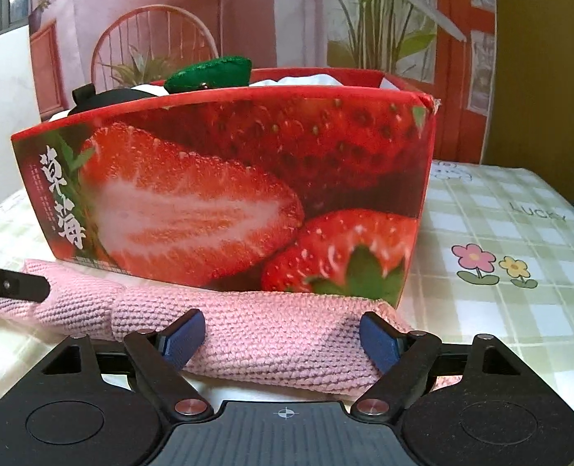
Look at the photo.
Query: I'd like the distance from the camera to the spot at [338, 63]. Round it.
Result: 49cm.
Query: Is it the spot at [166, 265] or the pink cloth near [281, 340] that's farther from the camera?
Result: The spot at [166, 265].
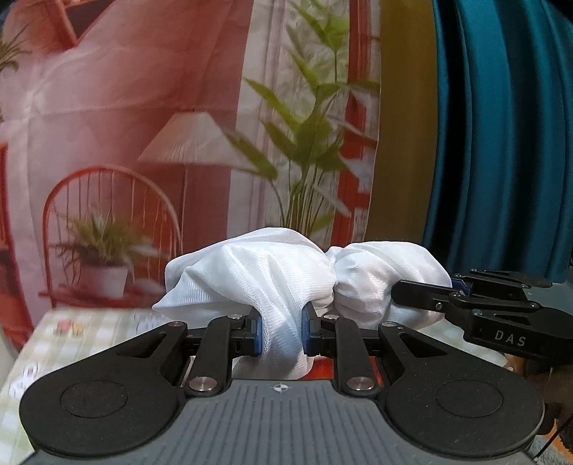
Query: I'd like the distance from the camera to the printed backdrop near [179, 143]. Round it.
Result: 53cm.
Query: Is it the spot at [438, 192] or the spot at [352, 452] that's farther from the camera?
Result: The spot at [438, 192].
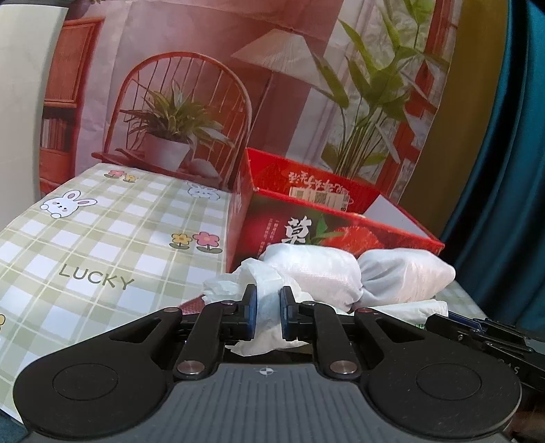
Query: I'd like the distance from the camera to the white plastic bag near [261, 301]. Round it.
Result: 13cm.
Query: Is it the backdrop near [209, 82] or the spot at [295, 235] that's farther from the camera?
Result: The backdrop near [209, 82].
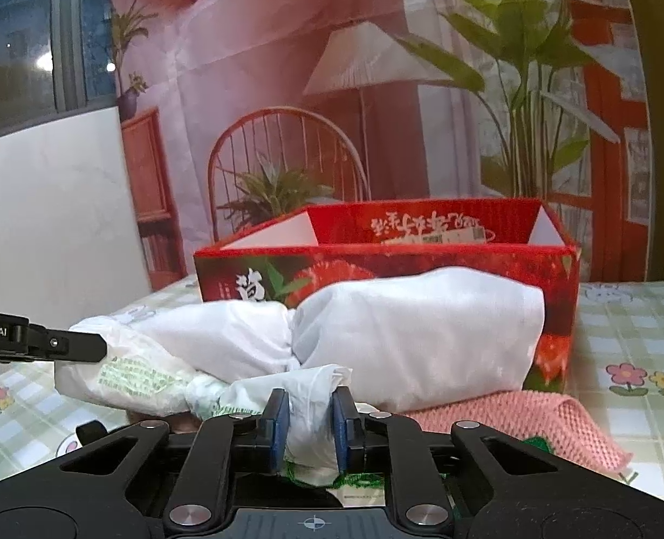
Query: I'd like the distance from the camera to the pink knitted cloth near [518, 419]. Round it.
Result: 20cm.
Query: Is it the open red box near [383, 260] or the spot at [349, 434] that's farther from the camera?
Result: The open red box near [383, 260].
